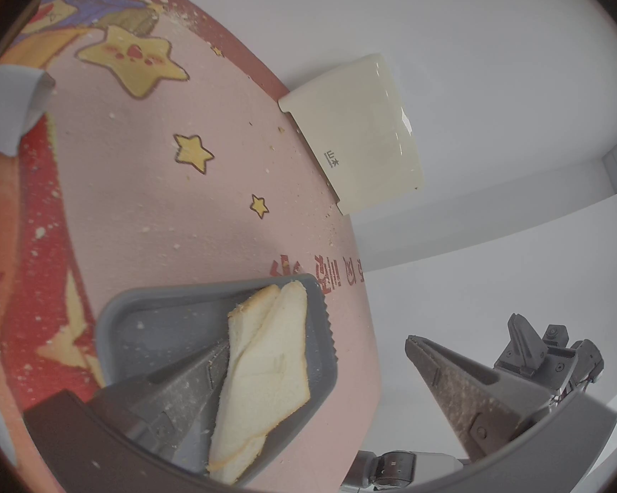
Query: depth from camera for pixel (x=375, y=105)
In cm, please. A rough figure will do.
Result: 22
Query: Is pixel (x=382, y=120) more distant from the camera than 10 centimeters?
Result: Yes
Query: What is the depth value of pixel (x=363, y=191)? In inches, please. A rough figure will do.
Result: 13
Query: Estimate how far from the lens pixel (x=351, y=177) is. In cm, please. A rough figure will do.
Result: 32
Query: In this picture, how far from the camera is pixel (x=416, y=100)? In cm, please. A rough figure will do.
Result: 32
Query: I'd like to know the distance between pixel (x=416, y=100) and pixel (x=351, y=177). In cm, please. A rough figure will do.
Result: 27
